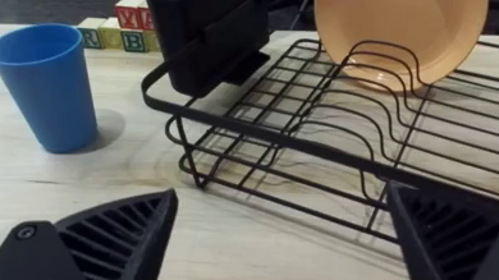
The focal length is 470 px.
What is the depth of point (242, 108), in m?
0.50
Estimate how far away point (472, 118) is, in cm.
48.7
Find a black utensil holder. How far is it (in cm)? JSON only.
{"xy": [202, 23], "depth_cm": 42.1}
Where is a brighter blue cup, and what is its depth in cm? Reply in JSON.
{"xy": [49, 85], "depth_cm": 39.4}
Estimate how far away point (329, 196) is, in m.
0.40
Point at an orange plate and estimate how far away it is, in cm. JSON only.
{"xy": [402, 3], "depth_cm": 49.8}
